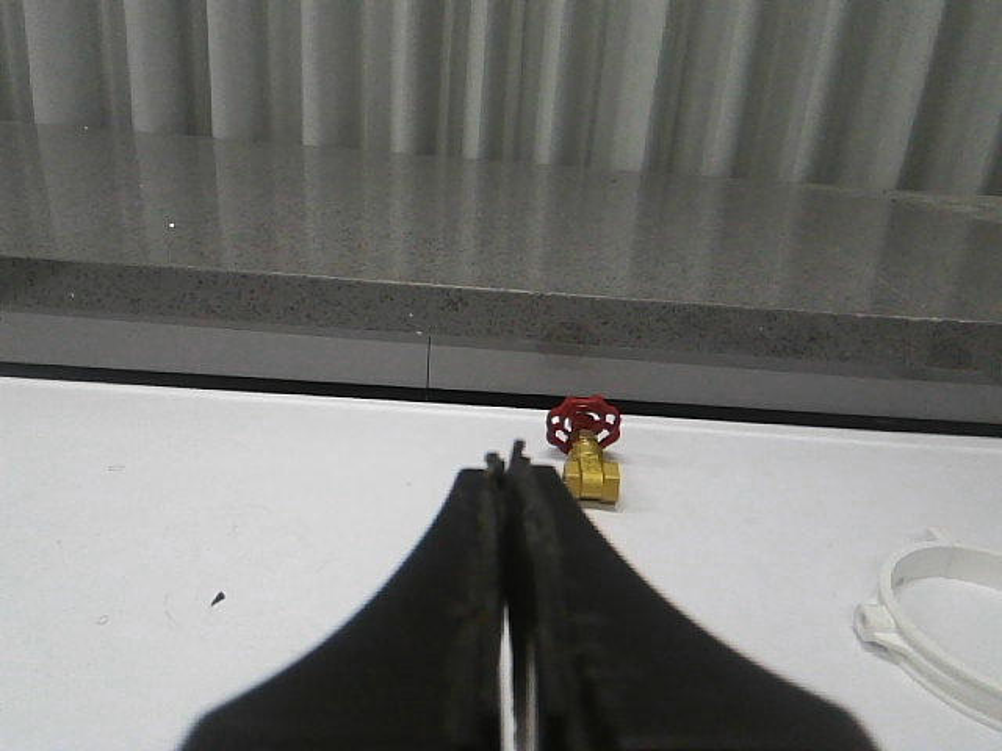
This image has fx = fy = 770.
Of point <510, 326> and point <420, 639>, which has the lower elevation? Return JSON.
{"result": "point <510, 326>"}

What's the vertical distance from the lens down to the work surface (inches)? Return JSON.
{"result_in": 10.8}

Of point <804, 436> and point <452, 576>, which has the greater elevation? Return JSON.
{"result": "point <452, 576>"}

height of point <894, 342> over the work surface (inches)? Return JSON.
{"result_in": 3.0}

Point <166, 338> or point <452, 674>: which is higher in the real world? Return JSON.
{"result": "point <452, 674>"}

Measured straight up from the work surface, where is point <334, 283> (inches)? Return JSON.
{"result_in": 3.6}

